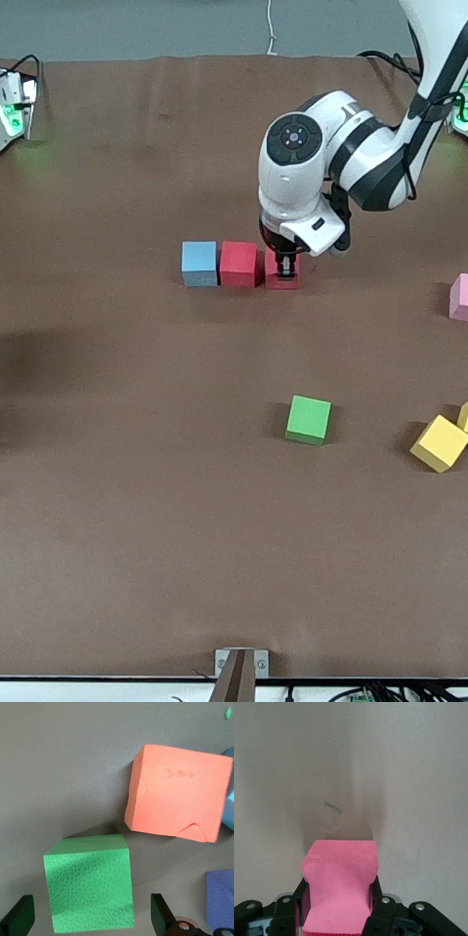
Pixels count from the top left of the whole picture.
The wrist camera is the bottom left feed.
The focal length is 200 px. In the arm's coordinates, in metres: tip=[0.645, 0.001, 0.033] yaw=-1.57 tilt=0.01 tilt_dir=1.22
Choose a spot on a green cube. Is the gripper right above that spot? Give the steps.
Green cube: pixel (90, 889)
Where the gripper would land: (92, 897)
Offset right in the image ≈ 0.000 m
Offset up in the image ≈ 0.018 m
Image right, in the arm's axes = (cos(yaw), sin(yaw)) = (cos(-1.57), sin(-1.57)) = (0.001, -1.000)
Image up, in the arm's axes = (-sin(yaw), cos(yaw)) = (1.000, 0.001)
Move = offset right × image right + offset up × image up = 0.000 × (0.001, -1.000) + 0.018 × (1.000, 0.001) = (0.018, 0.000) m
Goal = tip + move = (0.645, 0.001) + (0.018, 0.000) = (0.663, 0.001) m
Distance to move = √(0.018² + 0.000²) = 0.018 m
Lined up (within 0.02 m)? 0.018 < 0.02, so yes
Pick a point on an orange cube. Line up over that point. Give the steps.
Orange cube: pixel (177, 794)
Where the gripper would land: (92, 897)
Offset right in the image ≈ 0.062 m
Offset up in the image ≈ 0.083 m
Image right, in the arm's axes = (cos(yaw), sin(yaw)) = (cos(-1.57), sin(-1.57)) = (0.001, -1.000)
Image up, in the arm's axes = (-sin(yaw), cos(yaw)) = (1.000, 0.001)
Move = offset right × image right + offset up × image up = 0.062 × (0.001, -1.000) + 0.083 × (1.000, 0.001) = (0.083, -0.062) m
Goal = tip + move = (0.645, 0.001) + (0.083, -0.062) = (0.728, -0.061) m
Distance to move = √(0.083² + (-0.062)²) = 0.104 m
Lined up already (within 0.02 m)? 0.104 ≥ 0.02, so no
